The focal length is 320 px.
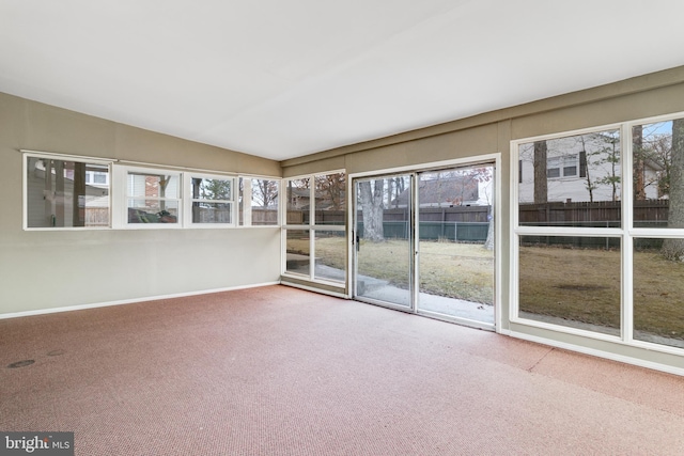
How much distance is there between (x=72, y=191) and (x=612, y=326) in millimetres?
6827

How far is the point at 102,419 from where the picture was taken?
6.83 ft

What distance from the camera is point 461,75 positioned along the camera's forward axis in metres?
2.98

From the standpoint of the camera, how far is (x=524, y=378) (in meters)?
2.67

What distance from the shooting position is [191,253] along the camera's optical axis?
568 cm

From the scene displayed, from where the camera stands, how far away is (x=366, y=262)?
5281 mm

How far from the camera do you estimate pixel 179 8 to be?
234 centimetres

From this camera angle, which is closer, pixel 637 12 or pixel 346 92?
pixel 637 12

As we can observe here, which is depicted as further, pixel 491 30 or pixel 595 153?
pixel 595 153

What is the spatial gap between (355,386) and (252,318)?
7.23ft

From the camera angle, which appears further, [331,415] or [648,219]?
[648,219]

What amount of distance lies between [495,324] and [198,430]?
3265 millimetres

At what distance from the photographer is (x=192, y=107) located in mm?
4203

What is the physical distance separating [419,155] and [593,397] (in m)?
3.20

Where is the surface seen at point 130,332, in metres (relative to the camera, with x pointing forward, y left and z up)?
(3.75, 2.46, -1.22)

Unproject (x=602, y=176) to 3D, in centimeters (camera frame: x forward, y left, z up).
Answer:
(319, -258, 51)

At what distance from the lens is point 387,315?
4516 millimetres

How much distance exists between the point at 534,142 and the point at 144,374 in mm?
4465

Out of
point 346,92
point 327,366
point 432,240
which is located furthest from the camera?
point 432,240

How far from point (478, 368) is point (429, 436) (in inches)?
44.2

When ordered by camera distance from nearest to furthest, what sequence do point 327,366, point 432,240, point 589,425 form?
1. point 589,425
2. point 327,366
3. point 432,240

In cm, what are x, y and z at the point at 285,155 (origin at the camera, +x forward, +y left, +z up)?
(625, 109, 141)

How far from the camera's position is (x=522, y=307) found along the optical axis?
12.0 feet
